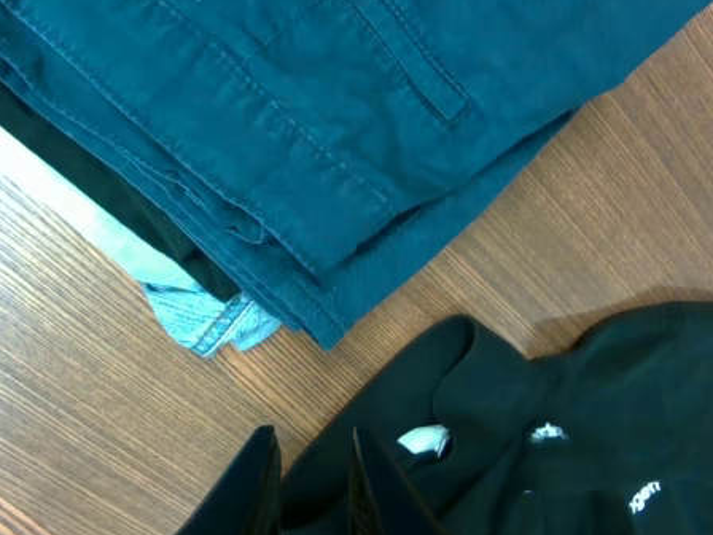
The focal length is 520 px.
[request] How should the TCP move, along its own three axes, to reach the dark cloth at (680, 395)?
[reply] 25.3 cm to the right, 16.5 cm down, 21.1 cm forward.
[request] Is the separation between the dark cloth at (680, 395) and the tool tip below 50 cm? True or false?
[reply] True.
